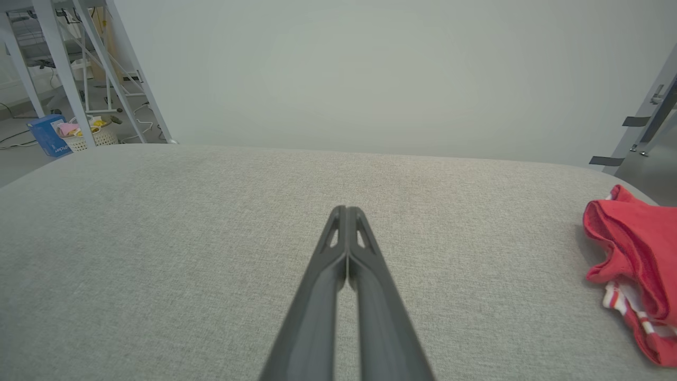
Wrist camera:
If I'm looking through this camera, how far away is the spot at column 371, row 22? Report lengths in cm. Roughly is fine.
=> 51cm
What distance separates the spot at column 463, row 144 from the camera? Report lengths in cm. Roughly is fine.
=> 61cm
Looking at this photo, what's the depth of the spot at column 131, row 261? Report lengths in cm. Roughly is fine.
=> 26cm
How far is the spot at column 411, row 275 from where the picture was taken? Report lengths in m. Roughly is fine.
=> 0.24m
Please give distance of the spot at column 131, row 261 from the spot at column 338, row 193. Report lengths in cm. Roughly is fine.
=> 24cm
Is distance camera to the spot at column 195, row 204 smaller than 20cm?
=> no
